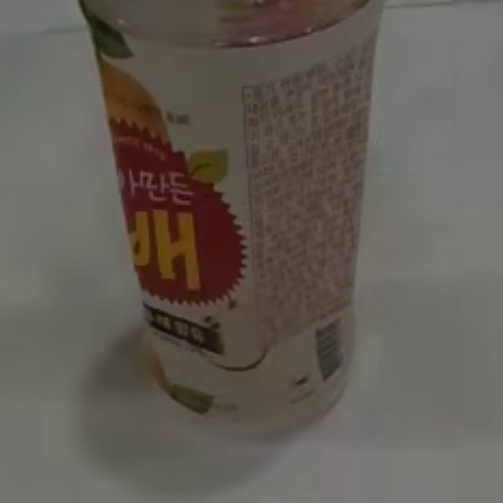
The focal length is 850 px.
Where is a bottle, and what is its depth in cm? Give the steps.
Position in the image: (234, 14)
Edges: (80, 5), (383, 5)
Size in the image = 383 - 80 = 303 px
Physical size ≈ 6.1 cm
Distance from the camera = focal length · physical size / size in the image = 850 · 6.1 / 303 = 17.1 cm
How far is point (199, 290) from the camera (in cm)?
21.7
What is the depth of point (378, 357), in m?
0.281
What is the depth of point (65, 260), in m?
0.310
